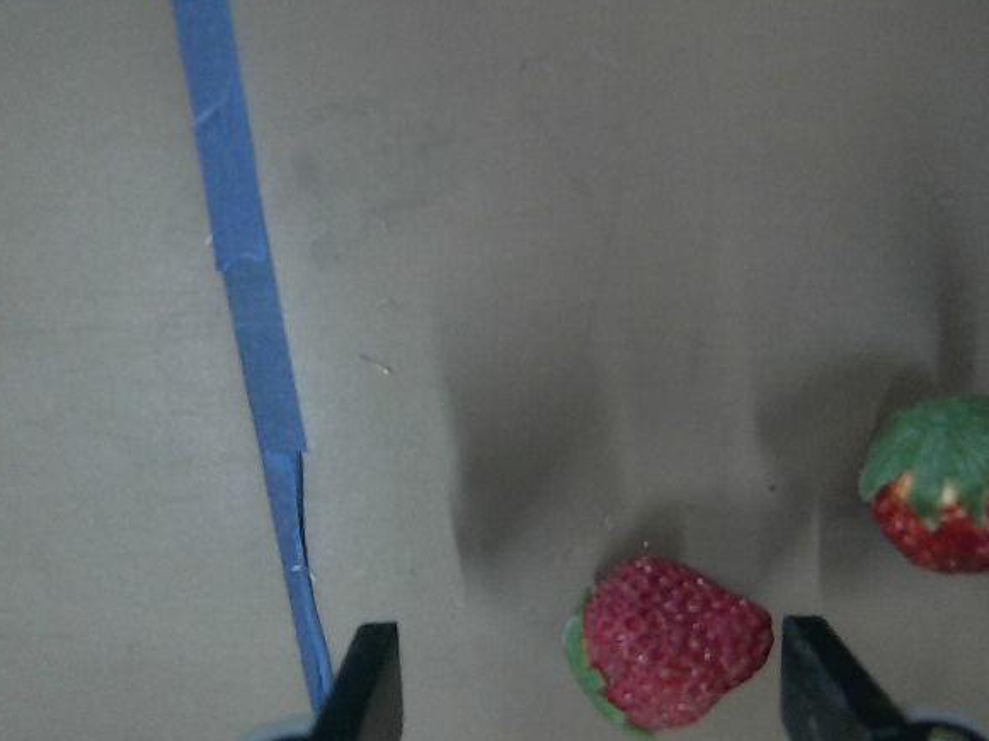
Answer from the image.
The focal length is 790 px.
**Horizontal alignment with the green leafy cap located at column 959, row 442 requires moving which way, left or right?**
right

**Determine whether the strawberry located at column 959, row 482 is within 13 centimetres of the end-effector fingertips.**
Yes.

